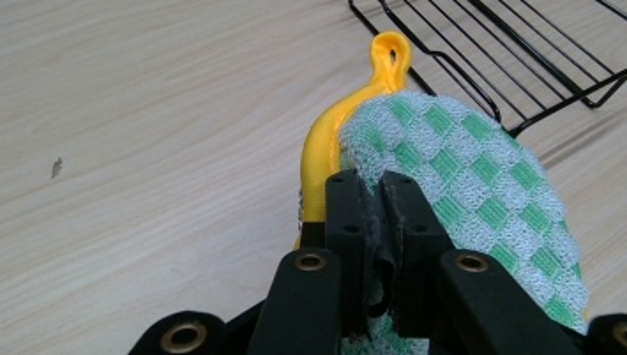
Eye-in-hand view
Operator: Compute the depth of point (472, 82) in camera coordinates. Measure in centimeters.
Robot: around 27.7 cm
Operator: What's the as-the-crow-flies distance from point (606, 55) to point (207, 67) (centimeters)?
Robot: around 33.8 cm
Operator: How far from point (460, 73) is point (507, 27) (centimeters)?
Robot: around 9.9 cm
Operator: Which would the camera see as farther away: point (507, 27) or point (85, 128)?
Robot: point (507, 27)
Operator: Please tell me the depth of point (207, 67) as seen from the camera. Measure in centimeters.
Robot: around 31.6 cm
